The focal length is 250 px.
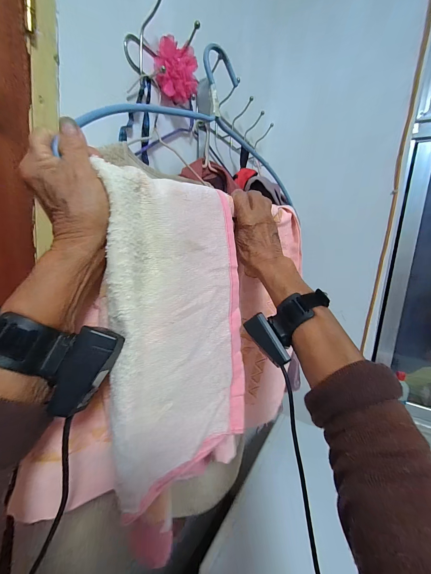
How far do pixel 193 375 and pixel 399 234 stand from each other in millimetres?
929

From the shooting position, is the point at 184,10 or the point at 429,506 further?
the point at 184,10

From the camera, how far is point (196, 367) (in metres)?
0.30

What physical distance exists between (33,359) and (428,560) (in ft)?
0.92

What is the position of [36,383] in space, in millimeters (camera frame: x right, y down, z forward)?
(-139, 75, 197)

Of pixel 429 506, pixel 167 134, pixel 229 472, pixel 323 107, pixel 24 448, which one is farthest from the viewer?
pixel 323 107

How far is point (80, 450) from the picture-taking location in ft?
0.90

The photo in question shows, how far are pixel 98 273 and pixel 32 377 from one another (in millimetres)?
96

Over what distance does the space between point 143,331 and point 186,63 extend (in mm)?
502

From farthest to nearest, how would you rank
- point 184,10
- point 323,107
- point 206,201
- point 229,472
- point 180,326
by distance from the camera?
point 323,107 > point 184,10 > point 229,472 > point 206,201 > point 180,326

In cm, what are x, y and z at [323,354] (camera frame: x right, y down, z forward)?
(11.0, 6.9, 26.0)

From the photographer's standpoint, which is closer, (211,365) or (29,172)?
(29,172)

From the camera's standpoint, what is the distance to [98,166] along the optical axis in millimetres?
213

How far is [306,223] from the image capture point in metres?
1.09

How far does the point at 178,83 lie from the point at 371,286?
0.78 m

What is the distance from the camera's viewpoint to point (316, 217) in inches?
41.29

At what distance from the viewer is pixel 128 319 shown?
21.9cm

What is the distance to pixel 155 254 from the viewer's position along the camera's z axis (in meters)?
0.26

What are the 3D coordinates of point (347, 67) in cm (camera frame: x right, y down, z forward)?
(44.8, -74.5, 86.1)

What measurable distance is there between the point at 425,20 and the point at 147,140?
0.85 meters

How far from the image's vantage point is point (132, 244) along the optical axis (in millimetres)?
221

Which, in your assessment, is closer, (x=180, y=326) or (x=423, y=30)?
(x=180, y=326)

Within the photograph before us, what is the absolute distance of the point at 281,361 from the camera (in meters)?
0.31
